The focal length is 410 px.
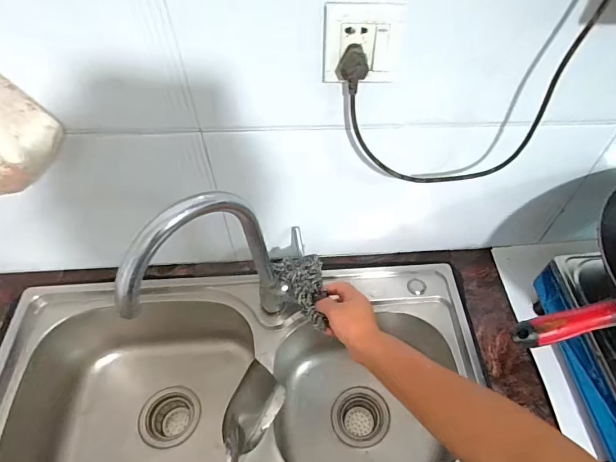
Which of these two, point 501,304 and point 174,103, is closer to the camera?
point 174,103

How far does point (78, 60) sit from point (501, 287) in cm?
71.6

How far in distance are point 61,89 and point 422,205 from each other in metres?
0.564

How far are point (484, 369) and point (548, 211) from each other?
1.050ft

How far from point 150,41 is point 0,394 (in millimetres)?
551

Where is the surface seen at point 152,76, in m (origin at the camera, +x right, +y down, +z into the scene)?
(-0.177, -0.177, 0.500)

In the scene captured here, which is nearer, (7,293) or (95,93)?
(95,93)

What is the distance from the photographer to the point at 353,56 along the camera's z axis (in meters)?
0.456

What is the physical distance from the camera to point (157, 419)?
2.622 feet

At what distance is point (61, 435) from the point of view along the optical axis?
722 millimetres

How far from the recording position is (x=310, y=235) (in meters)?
0.741

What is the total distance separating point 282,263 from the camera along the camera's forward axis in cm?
66.2

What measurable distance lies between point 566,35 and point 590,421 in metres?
0.533

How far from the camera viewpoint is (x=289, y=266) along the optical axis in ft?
2.140

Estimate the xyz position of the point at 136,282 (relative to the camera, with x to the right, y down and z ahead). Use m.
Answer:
(-0.175, 0.055, 0.442)

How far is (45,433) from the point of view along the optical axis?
2.265 ft

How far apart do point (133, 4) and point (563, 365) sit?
75.9cm

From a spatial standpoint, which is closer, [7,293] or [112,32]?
[112,32]

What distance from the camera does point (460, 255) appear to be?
0.776m

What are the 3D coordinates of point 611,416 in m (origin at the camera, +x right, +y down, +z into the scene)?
(0.425, 0.260, 0.525)

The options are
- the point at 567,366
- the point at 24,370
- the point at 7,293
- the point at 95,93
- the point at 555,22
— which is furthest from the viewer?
the point at 7,293

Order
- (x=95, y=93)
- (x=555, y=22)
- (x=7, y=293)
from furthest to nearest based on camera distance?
(x=7, y=293) > (x=95, y=93) > (x=555, y=22)

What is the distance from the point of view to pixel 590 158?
0.614 meters
